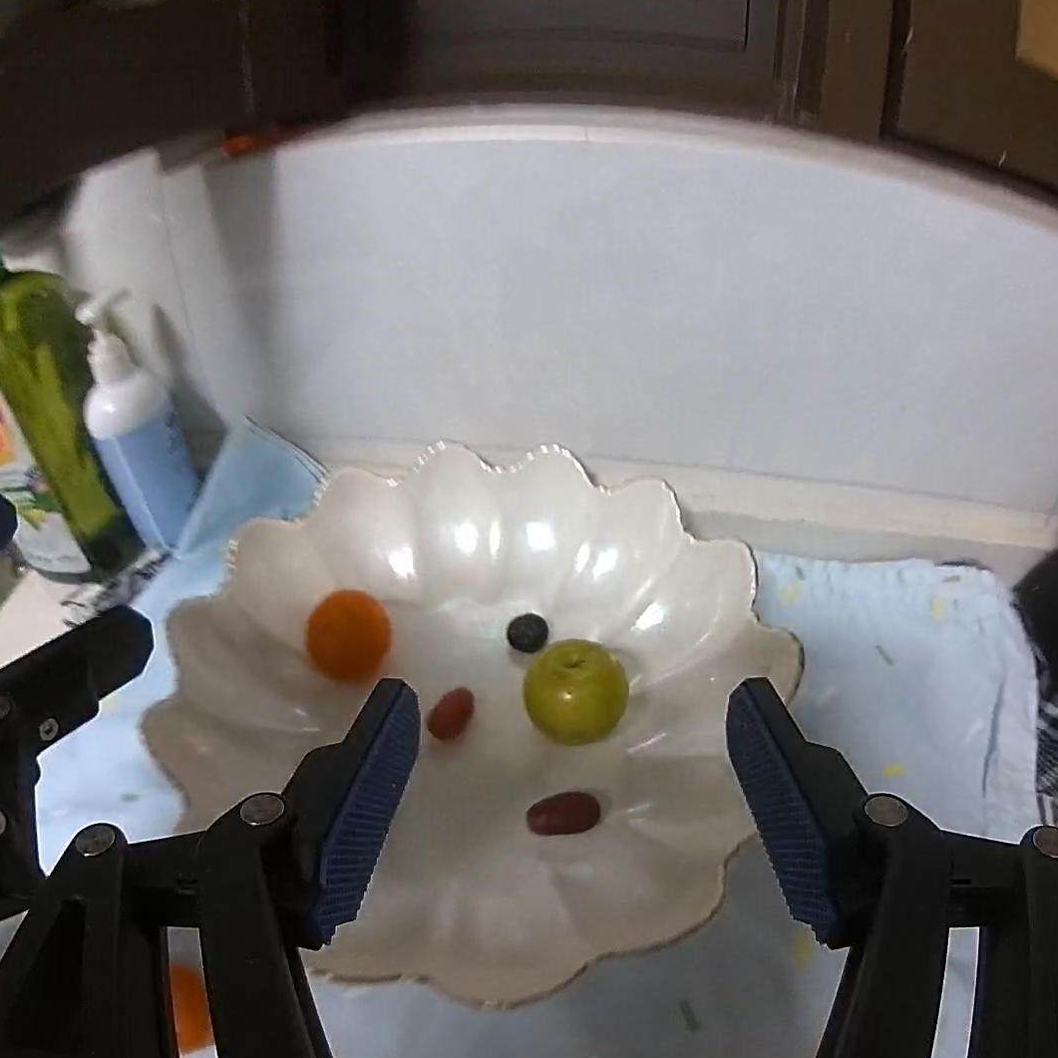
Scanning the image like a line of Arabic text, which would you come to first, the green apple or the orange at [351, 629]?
the green apple

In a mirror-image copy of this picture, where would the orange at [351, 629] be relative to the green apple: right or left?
right

